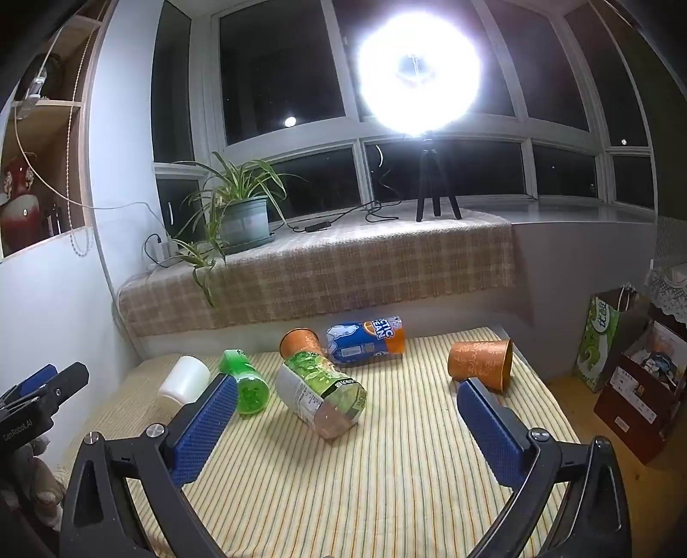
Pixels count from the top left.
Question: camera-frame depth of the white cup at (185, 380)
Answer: ~35.9 centimetres

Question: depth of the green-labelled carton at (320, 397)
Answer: ~28.1 centimetres

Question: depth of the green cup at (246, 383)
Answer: ~34.5 centimetres

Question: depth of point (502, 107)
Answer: ~87.6 centimetres

